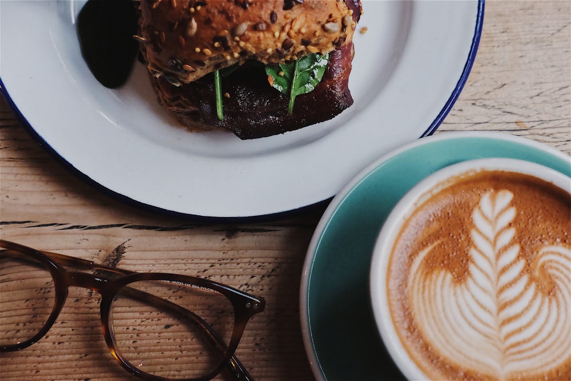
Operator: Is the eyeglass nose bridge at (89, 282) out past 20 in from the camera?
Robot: no
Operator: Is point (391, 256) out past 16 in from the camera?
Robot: no
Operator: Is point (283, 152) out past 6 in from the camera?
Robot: yes
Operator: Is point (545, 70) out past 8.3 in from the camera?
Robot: yes
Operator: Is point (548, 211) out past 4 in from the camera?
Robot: yes
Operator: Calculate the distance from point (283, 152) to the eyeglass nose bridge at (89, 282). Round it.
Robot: 0.09 m
